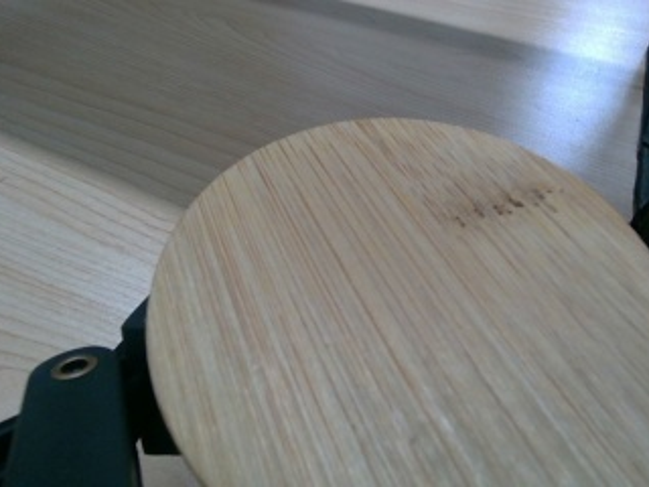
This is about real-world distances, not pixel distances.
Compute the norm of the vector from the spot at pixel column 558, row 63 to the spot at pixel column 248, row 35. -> 194 mm
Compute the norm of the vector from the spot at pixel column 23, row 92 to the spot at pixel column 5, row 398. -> 175 mm
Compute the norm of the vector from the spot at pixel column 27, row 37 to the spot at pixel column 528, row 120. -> 298 mm
